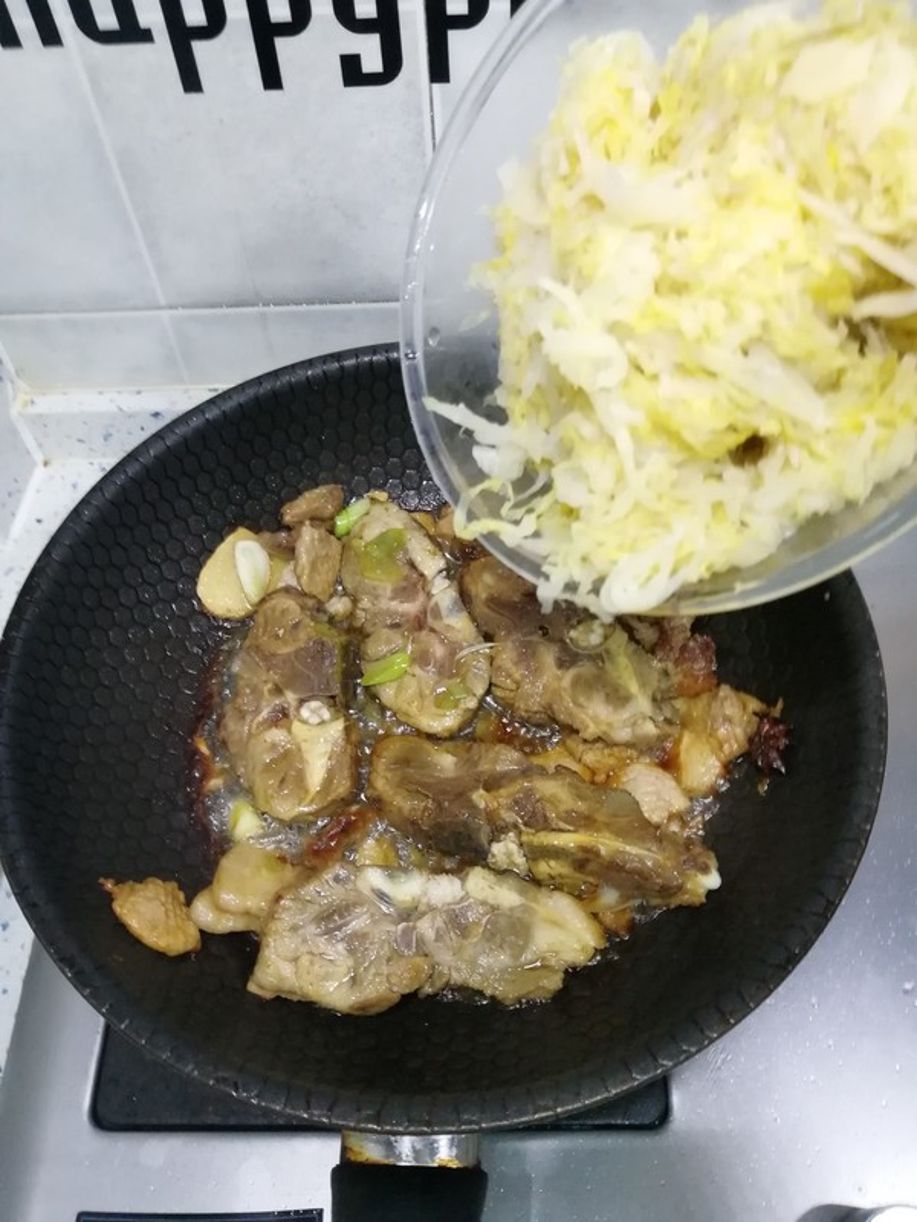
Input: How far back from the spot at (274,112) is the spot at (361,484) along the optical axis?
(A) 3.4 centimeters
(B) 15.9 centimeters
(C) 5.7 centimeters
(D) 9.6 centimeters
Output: D
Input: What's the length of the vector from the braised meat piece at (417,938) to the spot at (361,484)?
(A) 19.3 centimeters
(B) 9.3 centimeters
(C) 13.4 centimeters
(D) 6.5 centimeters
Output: A
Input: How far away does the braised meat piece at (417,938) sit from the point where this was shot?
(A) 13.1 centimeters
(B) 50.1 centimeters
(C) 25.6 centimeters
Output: B
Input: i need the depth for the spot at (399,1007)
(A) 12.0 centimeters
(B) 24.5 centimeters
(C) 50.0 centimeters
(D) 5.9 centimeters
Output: C
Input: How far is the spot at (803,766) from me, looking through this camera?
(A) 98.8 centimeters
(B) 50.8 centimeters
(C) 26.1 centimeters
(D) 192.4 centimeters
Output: B
